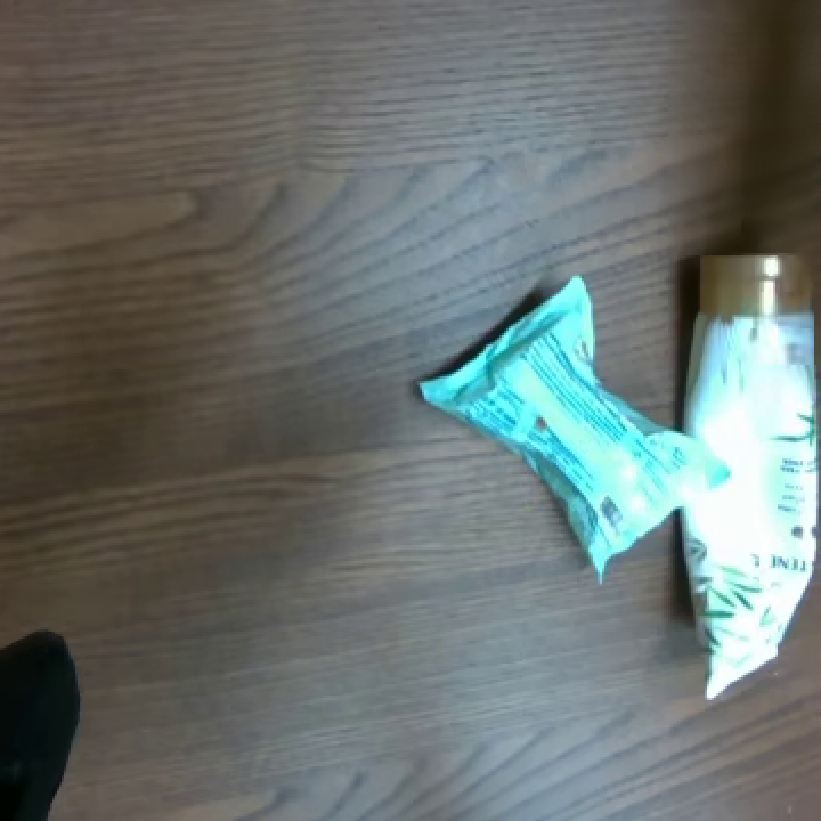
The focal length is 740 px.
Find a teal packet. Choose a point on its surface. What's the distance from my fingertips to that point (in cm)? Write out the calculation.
Where the fingertips would meet: at (444, 675), depth ≈ 9.5 cm
Teal packet: at (623, 468), depth ≈ 32.9 cm
Forward = object depth − fingertip depth = 32.9 − 9.5 = 23.4 cm
Right of the fingertips ≈ 7.7 cm
Down from the fingertips ≈ -0.9 cm
Total distance = √(forward² + right² + down²) = √(23.4² + 7.7² + (-0.9)²) = 24.7 cm
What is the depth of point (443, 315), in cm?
34.3
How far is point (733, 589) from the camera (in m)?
0.34
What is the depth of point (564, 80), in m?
0.34
